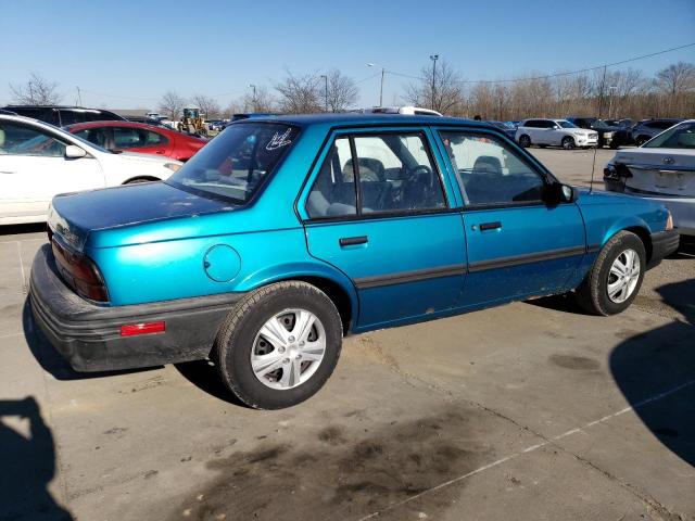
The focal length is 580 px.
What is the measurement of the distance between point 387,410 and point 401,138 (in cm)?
174

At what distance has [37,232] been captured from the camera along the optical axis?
782 cm

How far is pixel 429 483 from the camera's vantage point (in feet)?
8.75

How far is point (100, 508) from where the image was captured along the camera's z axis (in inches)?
97.0

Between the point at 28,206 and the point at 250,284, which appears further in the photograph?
the point at 28,206

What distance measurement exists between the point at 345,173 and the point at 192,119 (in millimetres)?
34062

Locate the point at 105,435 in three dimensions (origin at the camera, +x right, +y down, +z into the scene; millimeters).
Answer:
(-1265, 918, 3023)

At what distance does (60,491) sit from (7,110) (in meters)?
13.8

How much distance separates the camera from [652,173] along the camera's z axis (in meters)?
6.55

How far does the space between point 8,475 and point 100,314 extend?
820 millimetres

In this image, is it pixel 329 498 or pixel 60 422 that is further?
pixel 60 422

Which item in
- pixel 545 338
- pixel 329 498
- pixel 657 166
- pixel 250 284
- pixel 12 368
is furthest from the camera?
pixel 657 166

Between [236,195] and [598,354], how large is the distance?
280 centimetres

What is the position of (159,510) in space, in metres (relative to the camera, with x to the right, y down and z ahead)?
(-0.80, 1.06, 2.46)

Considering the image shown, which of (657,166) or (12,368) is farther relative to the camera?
(657,166)

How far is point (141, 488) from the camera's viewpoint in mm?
2598

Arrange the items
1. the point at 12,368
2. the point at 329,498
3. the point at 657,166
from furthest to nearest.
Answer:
the point at 657,166, the point at 12,368, the point at 329,498

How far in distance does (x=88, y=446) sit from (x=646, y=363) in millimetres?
3585

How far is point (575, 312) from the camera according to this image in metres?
5.06

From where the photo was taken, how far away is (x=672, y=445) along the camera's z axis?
3.01m

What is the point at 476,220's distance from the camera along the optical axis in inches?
151

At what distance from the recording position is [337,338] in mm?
3381

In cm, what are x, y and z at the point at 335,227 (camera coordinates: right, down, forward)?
(-7, -19, 332)
